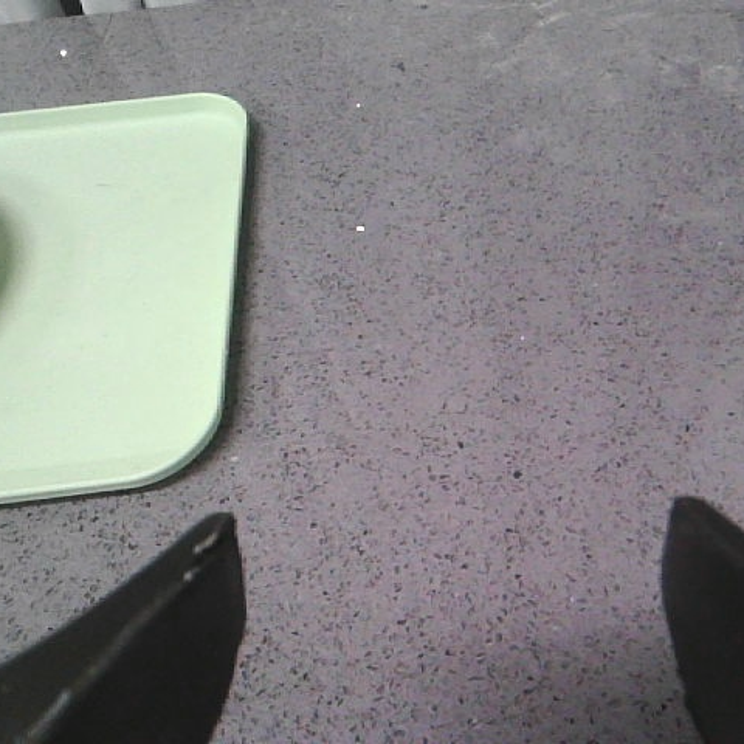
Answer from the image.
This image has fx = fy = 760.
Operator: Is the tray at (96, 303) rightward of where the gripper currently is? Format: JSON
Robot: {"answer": false}
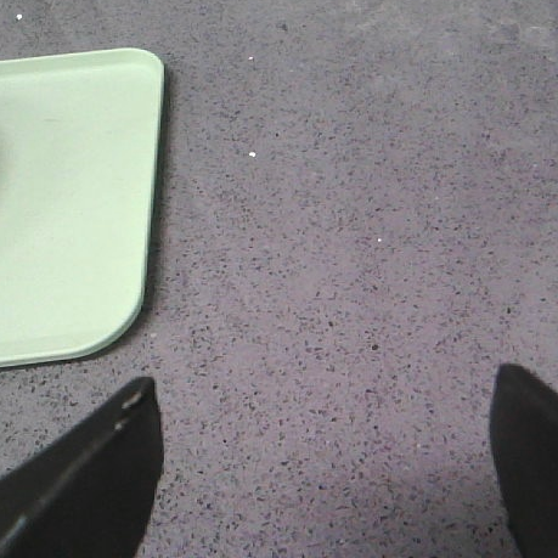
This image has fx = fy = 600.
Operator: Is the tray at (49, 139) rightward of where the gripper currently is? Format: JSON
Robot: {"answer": false}
